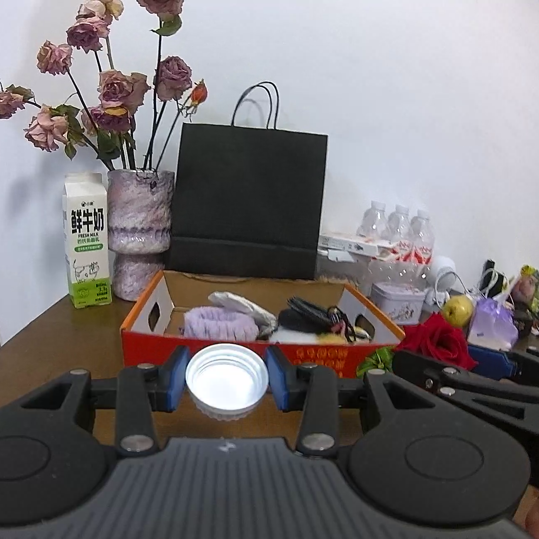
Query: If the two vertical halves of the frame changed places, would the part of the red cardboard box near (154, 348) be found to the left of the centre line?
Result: no
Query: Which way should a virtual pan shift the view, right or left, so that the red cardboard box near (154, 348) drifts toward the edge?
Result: right
